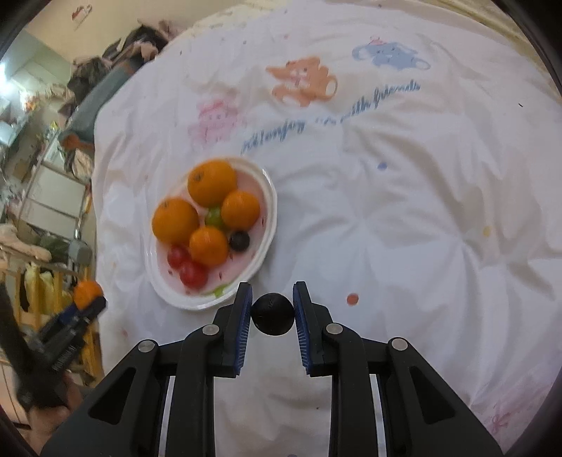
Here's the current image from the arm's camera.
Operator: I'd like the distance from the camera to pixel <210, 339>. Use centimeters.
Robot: about 7.1 centimeters
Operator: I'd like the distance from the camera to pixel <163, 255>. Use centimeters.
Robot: about 26.8 centimeters
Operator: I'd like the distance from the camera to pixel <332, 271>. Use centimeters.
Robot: about 18.3 centimeters
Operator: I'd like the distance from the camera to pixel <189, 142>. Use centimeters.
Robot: about 32.5 centimeters
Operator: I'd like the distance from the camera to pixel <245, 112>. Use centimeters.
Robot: about 30.9 centimeters
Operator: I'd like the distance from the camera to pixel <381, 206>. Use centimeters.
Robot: about 18.7 centimeters
